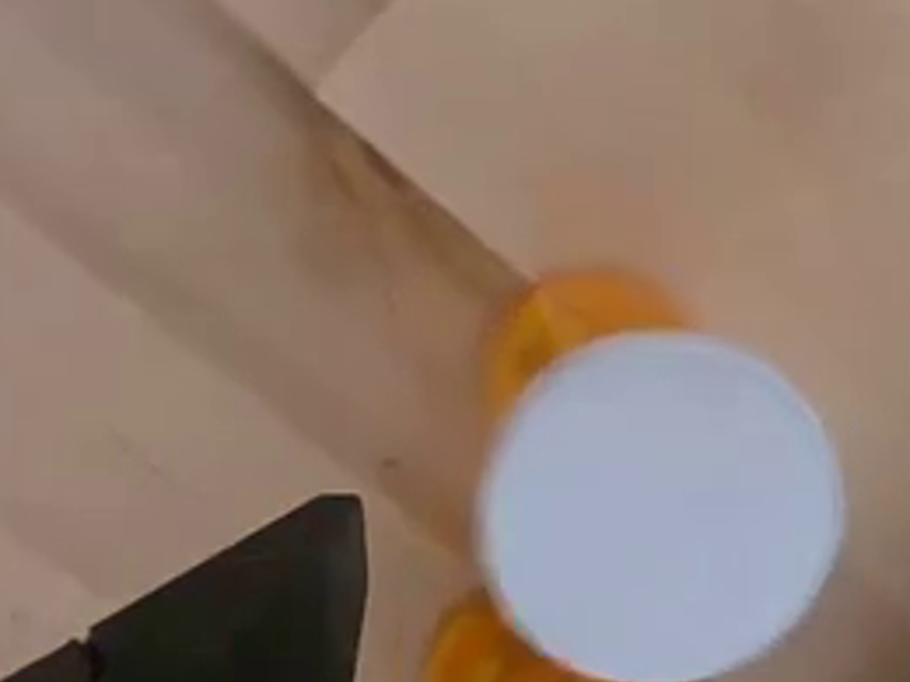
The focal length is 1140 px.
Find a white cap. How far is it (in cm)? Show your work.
Location: (659, 498)
Edges: (481, 508), (841, 508)
Span in the image = 841 - 481 = 360 px
Physical span ≈ 4.3 cm
Distance = focal length · physical span / span in the image = 1140 · 4.3 / 360 = 13.6 cm
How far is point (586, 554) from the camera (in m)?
0.133
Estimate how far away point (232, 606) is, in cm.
7.9
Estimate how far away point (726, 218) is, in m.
0.194
